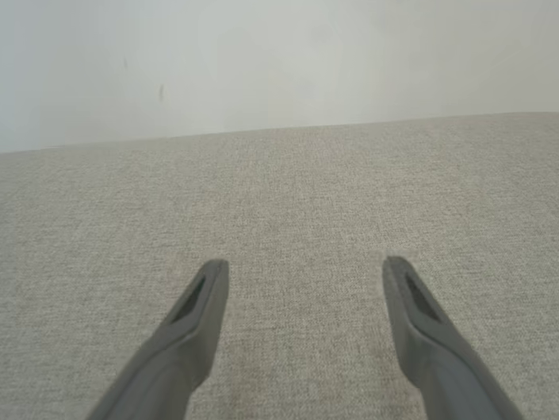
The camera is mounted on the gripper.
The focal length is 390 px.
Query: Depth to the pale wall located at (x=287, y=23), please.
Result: Approx. 0.480 metres
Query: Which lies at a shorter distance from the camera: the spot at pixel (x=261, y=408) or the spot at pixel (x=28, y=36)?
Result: The spot at pixel (x=261, y=408)
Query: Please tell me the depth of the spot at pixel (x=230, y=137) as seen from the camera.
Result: Approx. 0.345 metres
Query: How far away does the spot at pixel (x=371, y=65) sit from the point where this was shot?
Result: Approx. 0.498 metres
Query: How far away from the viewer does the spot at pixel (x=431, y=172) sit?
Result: Approx. 0.249 metres
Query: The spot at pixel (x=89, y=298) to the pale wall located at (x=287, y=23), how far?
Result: Approx. 0.410 metres
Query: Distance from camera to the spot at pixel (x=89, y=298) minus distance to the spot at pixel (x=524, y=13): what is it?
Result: Approx. -0.288 metres
